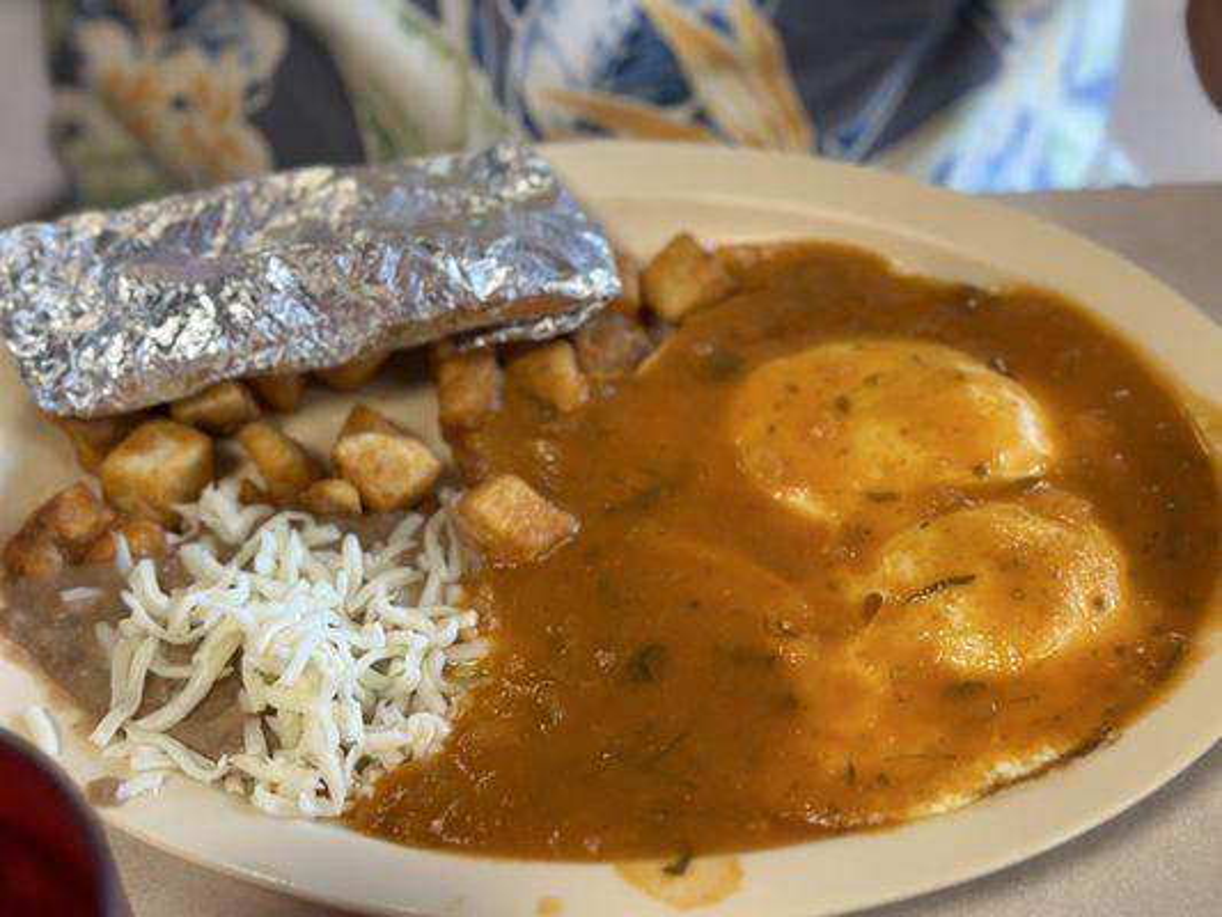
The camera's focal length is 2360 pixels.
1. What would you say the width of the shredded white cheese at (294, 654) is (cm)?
Approximately 7.3 centimeters
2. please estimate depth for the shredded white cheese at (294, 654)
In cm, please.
Approximately 46.1 centimeters
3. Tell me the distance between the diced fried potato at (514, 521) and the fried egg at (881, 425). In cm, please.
Approximately 8.3 centimeters
